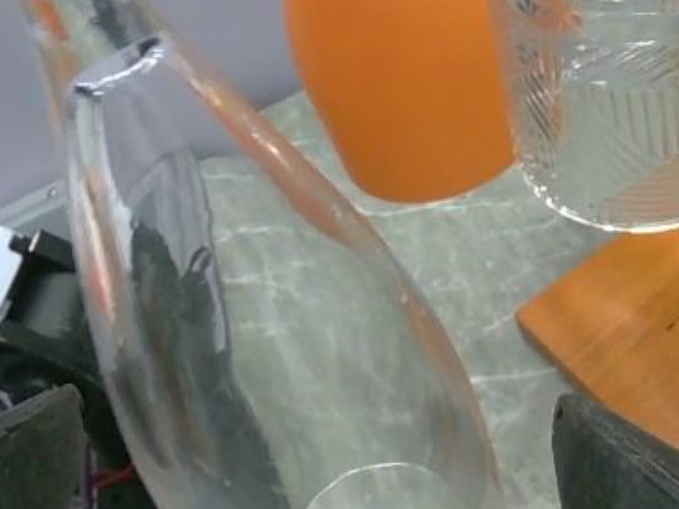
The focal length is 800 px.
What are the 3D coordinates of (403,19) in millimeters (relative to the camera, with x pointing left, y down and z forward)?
(-19, -70, 246)

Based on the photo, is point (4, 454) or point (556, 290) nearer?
point (4, 454)

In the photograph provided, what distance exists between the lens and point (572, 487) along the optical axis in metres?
0.132

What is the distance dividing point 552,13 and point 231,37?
53.1 centimetres

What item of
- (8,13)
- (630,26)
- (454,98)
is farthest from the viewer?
(8,13)

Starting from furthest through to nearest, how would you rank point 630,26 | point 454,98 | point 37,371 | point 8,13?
point 8,13 > point 37,371 > point 454,98 > point 630,26

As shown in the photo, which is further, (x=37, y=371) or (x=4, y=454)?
(x=37, y=371)

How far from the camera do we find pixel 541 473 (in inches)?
15.64

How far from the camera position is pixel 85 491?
474 mm

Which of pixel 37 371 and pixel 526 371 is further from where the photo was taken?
pixel 526 371

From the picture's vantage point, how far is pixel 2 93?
667 mm

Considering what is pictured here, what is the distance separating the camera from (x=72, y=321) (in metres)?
0.399

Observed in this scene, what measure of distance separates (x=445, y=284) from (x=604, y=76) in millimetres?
330

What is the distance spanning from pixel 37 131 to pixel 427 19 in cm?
53.5

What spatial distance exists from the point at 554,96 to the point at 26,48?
563 millimetres

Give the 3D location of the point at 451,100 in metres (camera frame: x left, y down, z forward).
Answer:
(-0.036, -0.049, 0.263)

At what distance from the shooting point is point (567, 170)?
7.77 inches

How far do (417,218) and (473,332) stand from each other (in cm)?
10.3

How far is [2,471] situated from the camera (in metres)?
0.115

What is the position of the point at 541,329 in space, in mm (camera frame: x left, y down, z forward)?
(-108, 40, 426)

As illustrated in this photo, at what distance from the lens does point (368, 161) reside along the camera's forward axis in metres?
0.295

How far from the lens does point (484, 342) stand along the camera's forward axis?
0.457 meters

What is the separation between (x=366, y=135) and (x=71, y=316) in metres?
0.199
